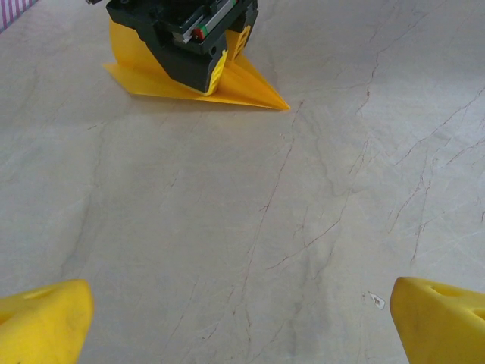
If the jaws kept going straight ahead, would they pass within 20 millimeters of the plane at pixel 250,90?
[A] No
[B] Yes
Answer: A
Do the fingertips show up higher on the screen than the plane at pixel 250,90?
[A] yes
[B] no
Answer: B
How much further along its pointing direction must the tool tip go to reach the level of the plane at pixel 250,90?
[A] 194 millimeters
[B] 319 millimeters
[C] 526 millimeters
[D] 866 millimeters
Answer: A
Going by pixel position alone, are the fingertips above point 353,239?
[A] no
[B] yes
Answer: A
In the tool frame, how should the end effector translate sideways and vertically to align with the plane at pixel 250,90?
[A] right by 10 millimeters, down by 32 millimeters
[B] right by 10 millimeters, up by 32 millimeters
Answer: B
